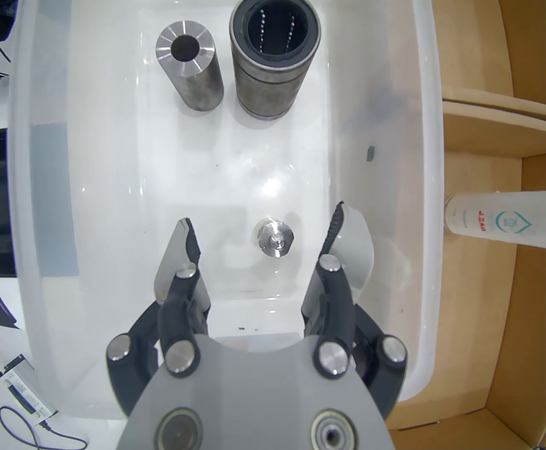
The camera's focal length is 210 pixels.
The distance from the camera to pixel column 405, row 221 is one hundred six millimetres.
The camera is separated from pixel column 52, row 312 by one hundred eighty millimetres.
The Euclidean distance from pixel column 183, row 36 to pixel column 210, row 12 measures eighty millimetres.
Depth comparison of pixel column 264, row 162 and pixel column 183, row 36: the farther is pixel column 264, row 162.
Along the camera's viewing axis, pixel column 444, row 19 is one hundred seventy-eight millimetres out.
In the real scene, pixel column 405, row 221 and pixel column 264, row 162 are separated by one hundred twenty millimetres, point to point.
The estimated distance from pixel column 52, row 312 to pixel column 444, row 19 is four hundred eighty-five millimetres.
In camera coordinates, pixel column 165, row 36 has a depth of one hundred twenty-three millimetres.
